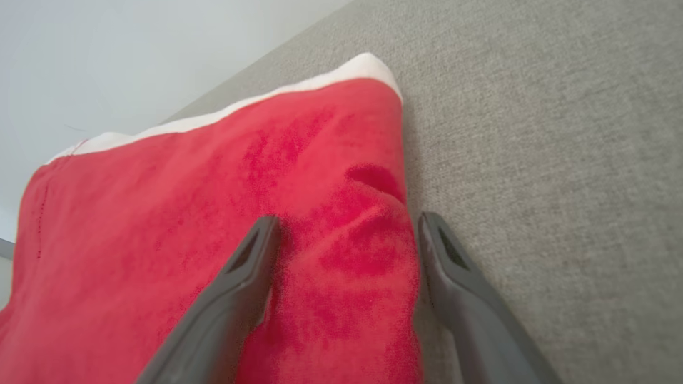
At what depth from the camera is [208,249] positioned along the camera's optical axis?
0.385ft

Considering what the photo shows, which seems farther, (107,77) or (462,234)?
(107,77)

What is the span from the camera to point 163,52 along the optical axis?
0.462 m

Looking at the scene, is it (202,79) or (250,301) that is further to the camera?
(202,79)

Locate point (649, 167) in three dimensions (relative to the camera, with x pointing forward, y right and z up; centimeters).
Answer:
(7.1, 6.6, 0.5)

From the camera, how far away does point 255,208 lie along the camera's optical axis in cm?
11.5

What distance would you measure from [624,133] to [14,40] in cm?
66.5

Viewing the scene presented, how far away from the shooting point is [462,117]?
0.341 ft

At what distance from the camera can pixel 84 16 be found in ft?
1.409

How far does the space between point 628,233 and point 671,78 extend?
0.141 ft

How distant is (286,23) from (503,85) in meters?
0.371

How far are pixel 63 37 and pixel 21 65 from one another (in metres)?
0.109

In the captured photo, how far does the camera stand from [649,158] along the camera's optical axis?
0.235ft

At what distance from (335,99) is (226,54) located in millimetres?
397

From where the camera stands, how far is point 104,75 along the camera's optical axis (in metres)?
0.503

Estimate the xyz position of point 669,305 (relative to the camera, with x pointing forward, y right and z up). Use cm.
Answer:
(5.9, 5.9, -2.1)

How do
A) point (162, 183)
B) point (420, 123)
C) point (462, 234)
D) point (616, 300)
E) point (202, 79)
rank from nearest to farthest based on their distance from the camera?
point (616, 300), point (462, 234), point (420, 123), point (162, 183), point (202, 79)

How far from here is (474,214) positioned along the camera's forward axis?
0.282 ft

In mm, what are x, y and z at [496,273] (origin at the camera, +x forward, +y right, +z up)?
(77, 34, -18)

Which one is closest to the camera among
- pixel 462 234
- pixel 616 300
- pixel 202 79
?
pixel 616 300

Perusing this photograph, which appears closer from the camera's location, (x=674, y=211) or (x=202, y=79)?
(x=674, y=211)

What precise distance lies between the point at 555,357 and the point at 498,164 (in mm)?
46

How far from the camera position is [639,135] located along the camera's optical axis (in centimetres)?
7.5
